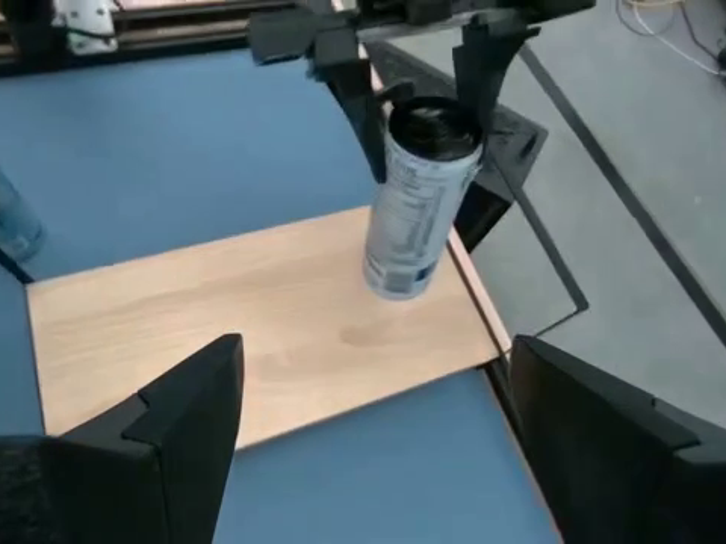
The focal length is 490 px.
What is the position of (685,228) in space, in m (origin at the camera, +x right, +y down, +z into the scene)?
(1.181, -0.158, 1.850)

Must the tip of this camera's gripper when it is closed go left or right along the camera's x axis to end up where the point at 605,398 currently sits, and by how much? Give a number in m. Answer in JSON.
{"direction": "right", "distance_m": 0.033}

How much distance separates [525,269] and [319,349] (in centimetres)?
129.1

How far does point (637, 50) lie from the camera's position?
229.0 cm

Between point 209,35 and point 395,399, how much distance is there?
517mm

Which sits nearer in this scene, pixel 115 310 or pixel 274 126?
pixel 115 310

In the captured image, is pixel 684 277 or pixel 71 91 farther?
pixel 684 277

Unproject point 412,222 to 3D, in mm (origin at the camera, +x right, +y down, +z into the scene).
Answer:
(29, -30, 301)

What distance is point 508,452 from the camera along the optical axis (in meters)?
0.470

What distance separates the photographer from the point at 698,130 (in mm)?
2120

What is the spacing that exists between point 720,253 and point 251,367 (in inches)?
77.96

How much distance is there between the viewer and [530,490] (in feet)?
1.504

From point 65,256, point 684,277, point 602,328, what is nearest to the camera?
point 65,256

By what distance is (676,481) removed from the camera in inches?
2.50

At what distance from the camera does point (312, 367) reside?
1.450 feet

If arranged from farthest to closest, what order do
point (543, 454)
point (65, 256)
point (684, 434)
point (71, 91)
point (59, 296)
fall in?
point (71, 91) > point (65, 256) > point (59, 296) > point (543, 454) > point (684, 434)

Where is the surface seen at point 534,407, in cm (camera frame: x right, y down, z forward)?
(3.3, 2.6, 9.5)

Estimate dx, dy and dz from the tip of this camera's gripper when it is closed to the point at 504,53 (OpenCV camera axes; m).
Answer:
(0.073, -0.139, 0.164)

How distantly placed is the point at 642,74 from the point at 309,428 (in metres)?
2.411

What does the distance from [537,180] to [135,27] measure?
1.505 meters

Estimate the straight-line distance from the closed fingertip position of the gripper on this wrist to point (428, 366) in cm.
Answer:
36.9

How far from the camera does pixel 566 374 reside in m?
0.087

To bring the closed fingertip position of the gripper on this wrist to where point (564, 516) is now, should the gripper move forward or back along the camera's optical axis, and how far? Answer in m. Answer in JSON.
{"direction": "back", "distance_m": 0.022}

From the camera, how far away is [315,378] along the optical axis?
438mm

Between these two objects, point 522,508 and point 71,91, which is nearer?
point 522,508

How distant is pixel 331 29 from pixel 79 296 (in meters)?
0.331

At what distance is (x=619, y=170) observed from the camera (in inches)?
75.51
